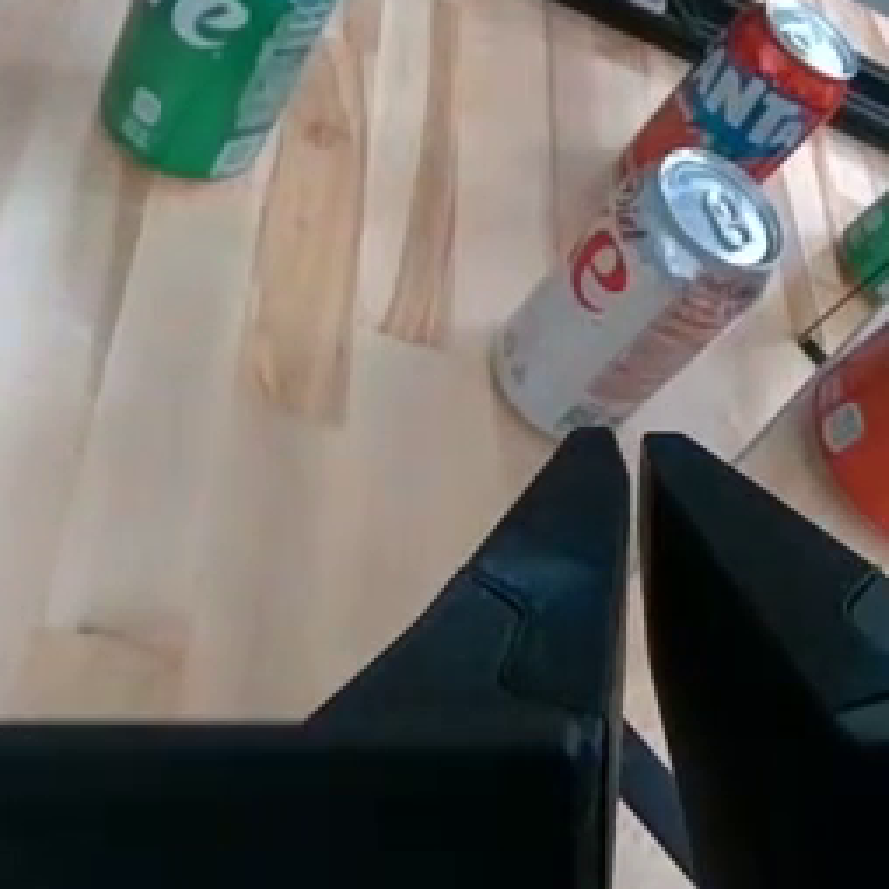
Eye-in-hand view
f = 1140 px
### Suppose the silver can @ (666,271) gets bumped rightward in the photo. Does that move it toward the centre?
No.

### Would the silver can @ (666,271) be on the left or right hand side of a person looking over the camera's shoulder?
Right.

